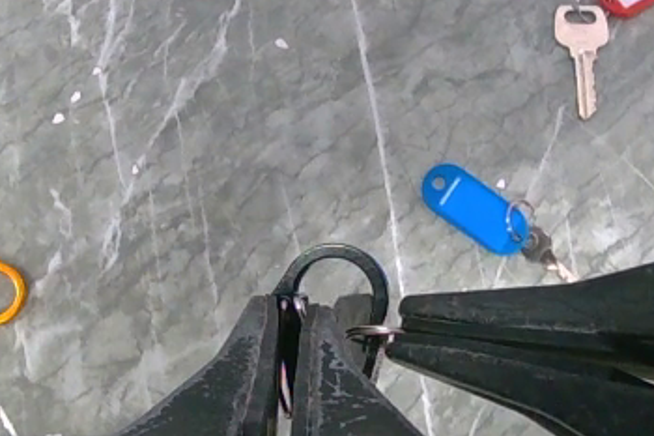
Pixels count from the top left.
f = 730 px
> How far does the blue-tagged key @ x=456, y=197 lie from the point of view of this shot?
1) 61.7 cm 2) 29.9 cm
2) 29.9 cm
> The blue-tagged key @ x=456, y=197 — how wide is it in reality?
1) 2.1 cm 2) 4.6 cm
1) 2.1 cm
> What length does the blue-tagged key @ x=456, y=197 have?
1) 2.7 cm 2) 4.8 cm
2) 4.8 cm
